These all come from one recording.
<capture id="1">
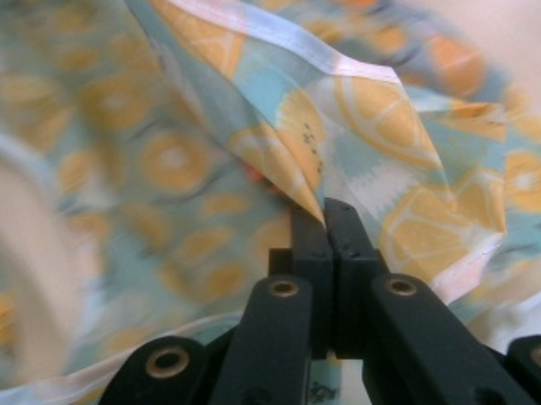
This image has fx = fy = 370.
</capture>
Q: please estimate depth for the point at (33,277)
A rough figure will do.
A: 0.22m
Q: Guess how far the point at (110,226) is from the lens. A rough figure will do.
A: 0.23m
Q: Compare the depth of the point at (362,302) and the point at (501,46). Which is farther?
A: the point at (501,46)
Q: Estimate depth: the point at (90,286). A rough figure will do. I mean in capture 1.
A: 0.21m
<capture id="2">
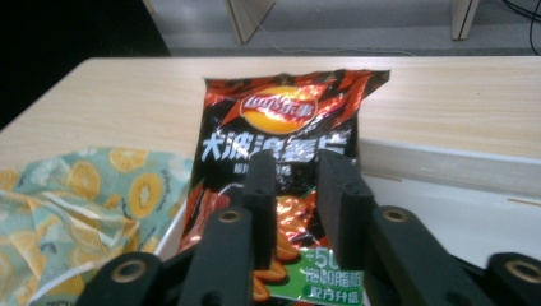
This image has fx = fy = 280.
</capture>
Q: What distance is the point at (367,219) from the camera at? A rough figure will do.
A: 0.07m
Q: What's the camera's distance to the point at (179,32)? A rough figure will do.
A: 1.95m
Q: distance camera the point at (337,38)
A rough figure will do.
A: 1.46m
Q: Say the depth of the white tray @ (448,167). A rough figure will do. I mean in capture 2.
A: 0.24m
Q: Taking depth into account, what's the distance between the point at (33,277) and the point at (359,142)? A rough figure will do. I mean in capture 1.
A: 0.20m
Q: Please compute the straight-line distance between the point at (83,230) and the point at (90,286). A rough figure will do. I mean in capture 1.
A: 0.04m
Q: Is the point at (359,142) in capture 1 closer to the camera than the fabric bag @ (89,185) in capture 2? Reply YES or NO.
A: YES
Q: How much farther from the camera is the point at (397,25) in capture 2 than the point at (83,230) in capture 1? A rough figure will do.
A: 1.19m
